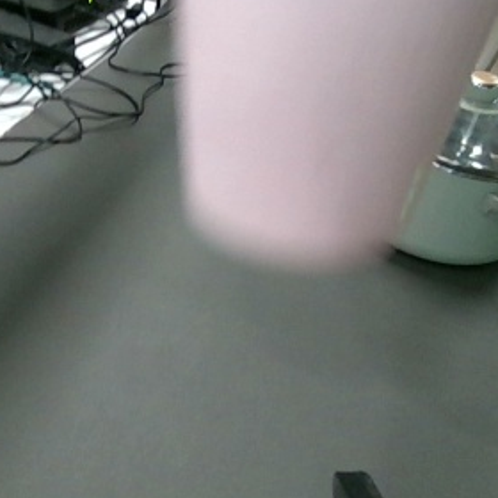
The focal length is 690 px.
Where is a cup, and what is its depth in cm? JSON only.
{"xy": [345, 56], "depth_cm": 23.7}
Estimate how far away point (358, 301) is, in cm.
75.7
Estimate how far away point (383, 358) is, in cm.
69.5
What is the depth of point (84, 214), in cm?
82.1
